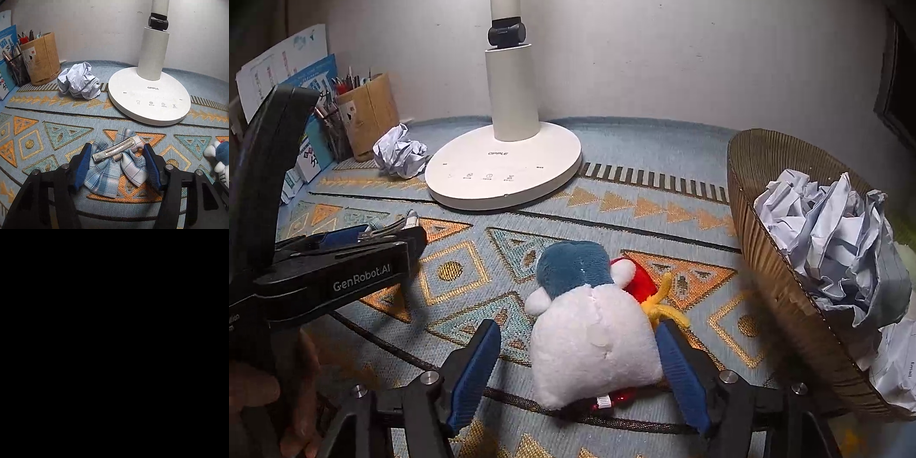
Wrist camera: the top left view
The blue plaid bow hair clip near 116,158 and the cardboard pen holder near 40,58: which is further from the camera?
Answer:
The cardboard pen holder.
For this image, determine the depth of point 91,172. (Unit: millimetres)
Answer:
97 mm.
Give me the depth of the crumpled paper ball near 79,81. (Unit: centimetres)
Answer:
15.2 cm.
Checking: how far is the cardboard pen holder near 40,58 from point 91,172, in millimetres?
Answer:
242 mm.
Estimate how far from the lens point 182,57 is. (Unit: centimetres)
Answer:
20.9 cm.
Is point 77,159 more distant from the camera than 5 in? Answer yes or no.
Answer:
No.
